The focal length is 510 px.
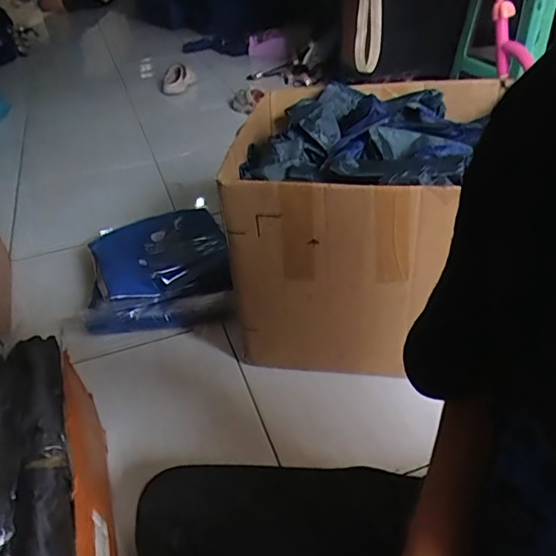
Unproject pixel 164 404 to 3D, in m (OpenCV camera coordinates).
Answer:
(-0.180, 0.201, 0.810)

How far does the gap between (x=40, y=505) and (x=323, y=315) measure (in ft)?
1.450

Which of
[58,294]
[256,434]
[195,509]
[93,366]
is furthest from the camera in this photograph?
[58,294]

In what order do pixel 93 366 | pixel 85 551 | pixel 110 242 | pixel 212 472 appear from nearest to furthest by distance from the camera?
1. pixel 85 551
2. pixel 212 472
3. pixel 93 366
4. pixel 110 242

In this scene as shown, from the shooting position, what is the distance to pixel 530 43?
4.398ft

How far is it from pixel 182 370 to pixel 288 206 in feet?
1.217

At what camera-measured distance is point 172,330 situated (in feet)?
3.034

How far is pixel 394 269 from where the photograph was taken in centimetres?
67.7

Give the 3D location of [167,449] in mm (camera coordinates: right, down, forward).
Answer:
(-161, 250, 745)

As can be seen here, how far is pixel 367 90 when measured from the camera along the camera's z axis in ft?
2.925

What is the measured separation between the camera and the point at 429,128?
0.788 m

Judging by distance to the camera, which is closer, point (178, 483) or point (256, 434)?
point (178, 483)

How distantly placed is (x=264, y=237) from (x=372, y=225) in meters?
0.143

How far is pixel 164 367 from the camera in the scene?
87.3cm

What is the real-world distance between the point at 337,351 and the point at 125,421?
342 mm

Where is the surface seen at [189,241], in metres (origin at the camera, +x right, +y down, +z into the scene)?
(-0.175, -0.072, 1.017)

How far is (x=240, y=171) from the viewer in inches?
30.01

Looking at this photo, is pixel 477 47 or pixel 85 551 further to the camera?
pixel 477 47

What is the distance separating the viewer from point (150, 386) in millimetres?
841

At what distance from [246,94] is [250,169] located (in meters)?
1.167

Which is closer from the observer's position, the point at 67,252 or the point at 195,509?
the point at 195,509

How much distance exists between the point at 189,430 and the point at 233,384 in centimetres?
10.2

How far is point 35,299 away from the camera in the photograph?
111.4 cm
